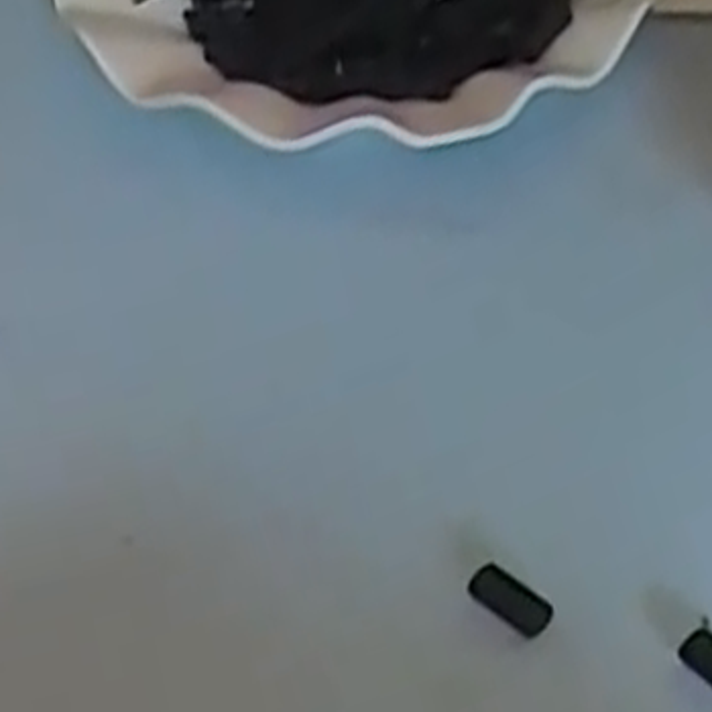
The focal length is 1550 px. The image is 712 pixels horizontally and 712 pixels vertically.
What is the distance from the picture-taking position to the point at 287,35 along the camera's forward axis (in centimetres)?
45.8

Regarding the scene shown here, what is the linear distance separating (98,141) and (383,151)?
0.287ft

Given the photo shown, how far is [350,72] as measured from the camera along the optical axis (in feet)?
1.47

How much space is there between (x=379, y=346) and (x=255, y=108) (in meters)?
0.08

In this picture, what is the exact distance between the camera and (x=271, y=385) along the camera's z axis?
1.518 ft

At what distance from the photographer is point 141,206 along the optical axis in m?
0.46

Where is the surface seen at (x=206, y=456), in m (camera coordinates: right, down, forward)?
(-0.047, 0.032, 0.488)

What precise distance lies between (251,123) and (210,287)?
4.8 cm

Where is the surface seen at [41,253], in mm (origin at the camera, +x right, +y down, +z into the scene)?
(-93, -30, 460)

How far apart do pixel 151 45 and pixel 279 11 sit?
0.04 metres

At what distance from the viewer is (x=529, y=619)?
1.097 ft

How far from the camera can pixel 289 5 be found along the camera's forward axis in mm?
465

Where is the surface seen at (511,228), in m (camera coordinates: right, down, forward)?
(0.042, -0.034, 0.427)

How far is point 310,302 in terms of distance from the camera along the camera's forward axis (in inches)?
17.55

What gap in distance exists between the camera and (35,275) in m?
0.47

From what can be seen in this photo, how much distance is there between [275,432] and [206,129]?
9.5 centimetres

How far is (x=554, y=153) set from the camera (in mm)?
432

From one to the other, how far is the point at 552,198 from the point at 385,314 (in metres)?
0.06
